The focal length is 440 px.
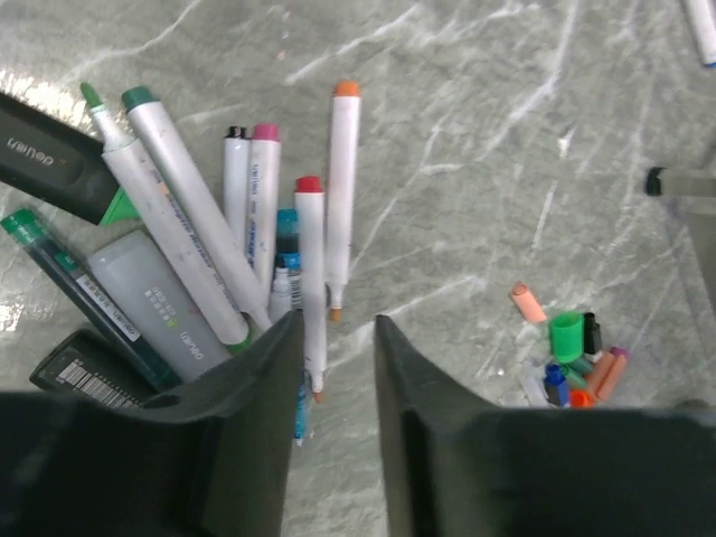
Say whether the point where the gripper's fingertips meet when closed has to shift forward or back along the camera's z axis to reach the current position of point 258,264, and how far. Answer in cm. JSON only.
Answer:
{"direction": "forward", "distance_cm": 3.8}

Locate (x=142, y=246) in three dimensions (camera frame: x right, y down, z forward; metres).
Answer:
(-0.081, -0.009, 0.165)

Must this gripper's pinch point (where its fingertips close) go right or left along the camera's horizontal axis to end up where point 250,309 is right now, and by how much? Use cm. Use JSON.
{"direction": "left", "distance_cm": 3.8}

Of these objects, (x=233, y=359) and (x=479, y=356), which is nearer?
(x=233, y=359)

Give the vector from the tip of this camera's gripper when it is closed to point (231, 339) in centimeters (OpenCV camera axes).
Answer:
(-4.6, 1.1, 3.2)

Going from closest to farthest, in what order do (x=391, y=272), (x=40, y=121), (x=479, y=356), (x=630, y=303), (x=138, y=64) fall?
1. (x=40, y=121)
2. (x=138, y=64)
3. (x=391, y=272)
4. (x=479, y=356)
5. (x=630, y=303)

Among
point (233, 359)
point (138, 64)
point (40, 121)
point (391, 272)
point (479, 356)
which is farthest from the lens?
point (479, 356)

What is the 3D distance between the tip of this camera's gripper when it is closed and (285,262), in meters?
0.06

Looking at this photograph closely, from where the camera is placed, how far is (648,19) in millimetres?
310

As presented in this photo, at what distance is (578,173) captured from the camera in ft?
1.00

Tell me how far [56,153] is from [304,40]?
0.359 feet

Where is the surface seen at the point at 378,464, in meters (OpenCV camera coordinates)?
(0.013, 0.116, 0.262)

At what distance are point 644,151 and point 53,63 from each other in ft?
1.26

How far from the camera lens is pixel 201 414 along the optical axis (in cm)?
6.6

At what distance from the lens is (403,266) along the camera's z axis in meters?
0.24

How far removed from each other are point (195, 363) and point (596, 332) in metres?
0.30

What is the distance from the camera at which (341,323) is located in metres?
0.23

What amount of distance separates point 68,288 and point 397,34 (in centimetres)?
18.2

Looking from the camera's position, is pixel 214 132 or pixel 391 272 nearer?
pixel 214 132

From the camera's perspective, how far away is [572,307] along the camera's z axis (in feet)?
1.09

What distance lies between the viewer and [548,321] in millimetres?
320

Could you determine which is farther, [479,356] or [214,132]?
[479,356]

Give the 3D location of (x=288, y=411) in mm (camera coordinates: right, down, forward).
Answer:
(-17, 35, 110)

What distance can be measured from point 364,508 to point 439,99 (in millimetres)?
240

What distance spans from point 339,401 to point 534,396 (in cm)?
17.0

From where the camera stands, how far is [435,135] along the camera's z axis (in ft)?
0.77

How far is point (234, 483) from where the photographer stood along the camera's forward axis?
0.215 ft
